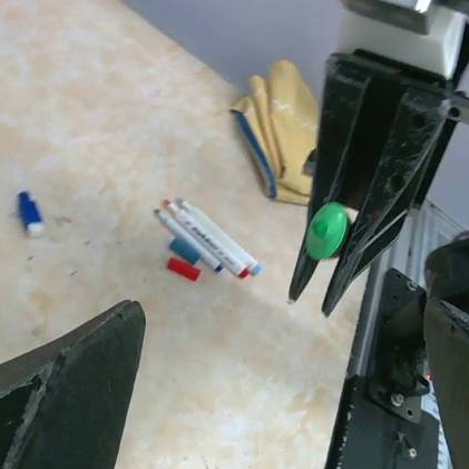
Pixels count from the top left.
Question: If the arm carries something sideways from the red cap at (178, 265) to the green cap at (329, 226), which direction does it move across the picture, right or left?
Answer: right

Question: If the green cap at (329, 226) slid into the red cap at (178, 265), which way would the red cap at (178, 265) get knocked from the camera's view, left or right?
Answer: left

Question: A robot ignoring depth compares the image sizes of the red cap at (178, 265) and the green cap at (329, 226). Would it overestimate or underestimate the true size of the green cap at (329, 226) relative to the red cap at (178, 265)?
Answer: overestimate

